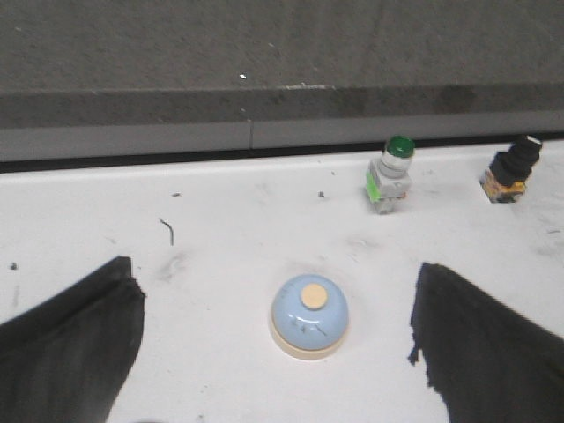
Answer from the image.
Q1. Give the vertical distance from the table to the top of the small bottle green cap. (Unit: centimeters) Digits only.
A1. 8.3

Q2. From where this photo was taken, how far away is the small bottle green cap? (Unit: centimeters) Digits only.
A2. 38.0

